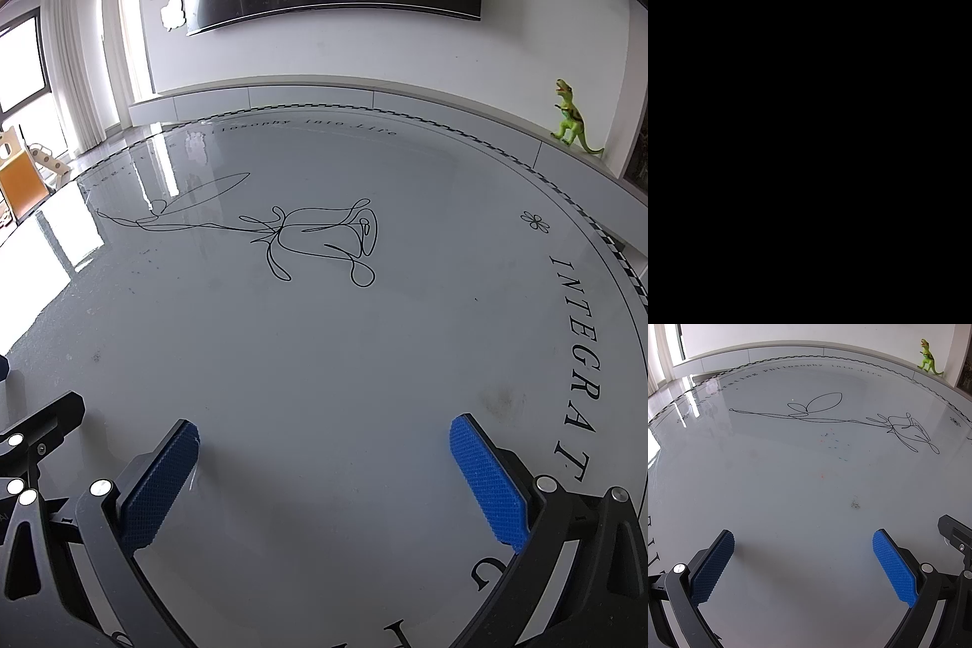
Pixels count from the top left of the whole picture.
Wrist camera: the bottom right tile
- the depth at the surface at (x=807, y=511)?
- That's 12.3 centimeters.
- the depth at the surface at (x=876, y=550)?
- That's 10.2 centimeters.
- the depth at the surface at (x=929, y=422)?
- That's 22.1 centimeters.
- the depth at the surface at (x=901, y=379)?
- That's 34.9 centimeters.
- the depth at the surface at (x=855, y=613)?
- That's 8.1 centimeters.
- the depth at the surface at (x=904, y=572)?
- That's 6.6 centimeters.
